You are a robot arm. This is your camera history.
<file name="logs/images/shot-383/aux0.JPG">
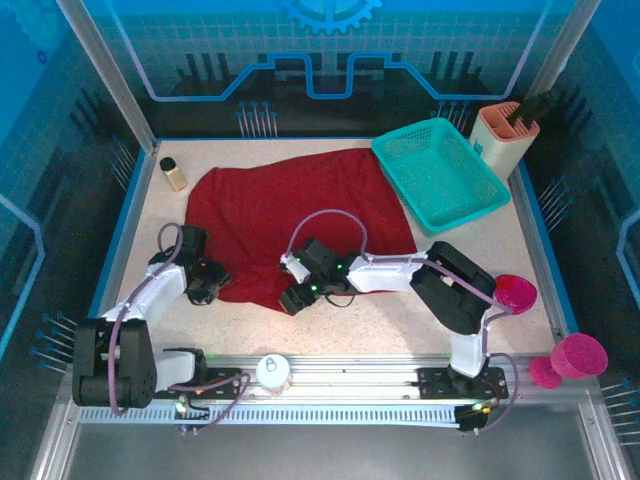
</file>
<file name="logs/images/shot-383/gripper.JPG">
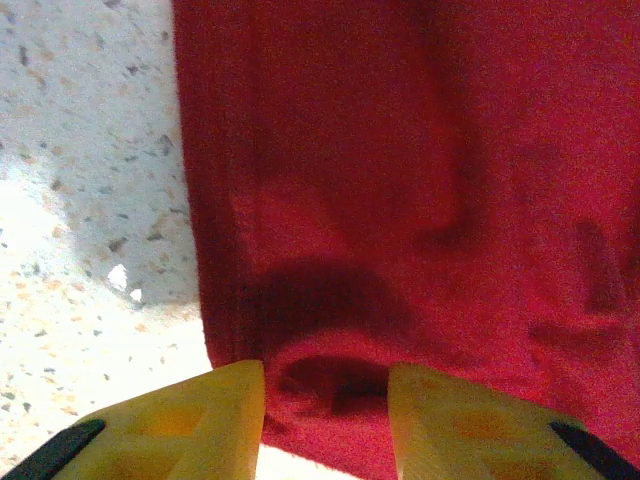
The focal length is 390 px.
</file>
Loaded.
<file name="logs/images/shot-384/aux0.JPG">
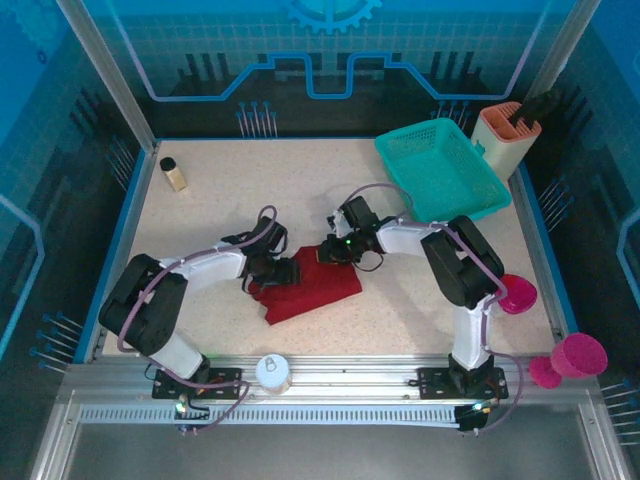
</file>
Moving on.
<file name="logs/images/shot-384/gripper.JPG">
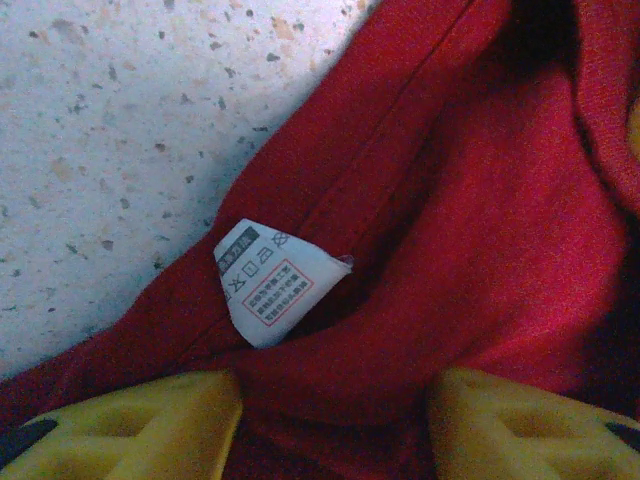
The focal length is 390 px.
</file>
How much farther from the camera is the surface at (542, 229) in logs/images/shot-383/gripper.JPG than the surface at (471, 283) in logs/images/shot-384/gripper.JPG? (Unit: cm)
2.0 cm
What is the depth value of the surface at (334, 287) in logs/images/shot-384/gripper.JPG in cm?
8.7 cm
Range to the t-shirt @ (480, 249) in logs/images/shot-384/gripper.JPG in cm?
8.7 cm
